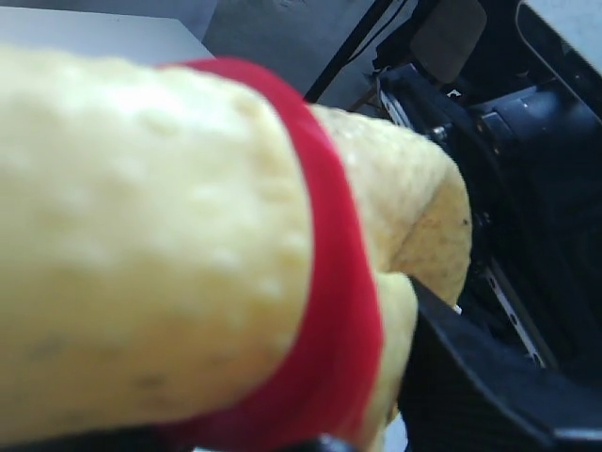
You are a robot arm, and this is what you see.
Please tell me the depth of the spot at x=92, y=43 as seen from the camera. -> Approximately 61.4 cm
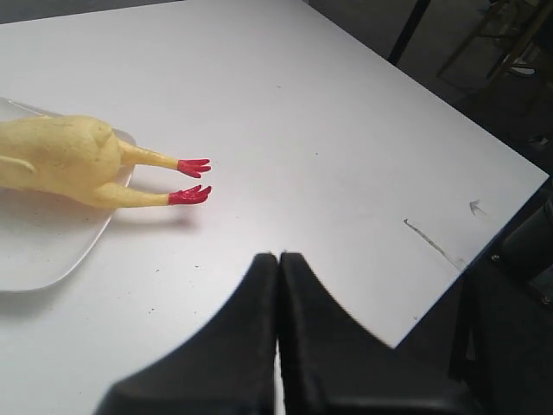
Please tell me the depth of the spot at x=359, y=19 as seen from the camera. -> Approximately 277.6 cm
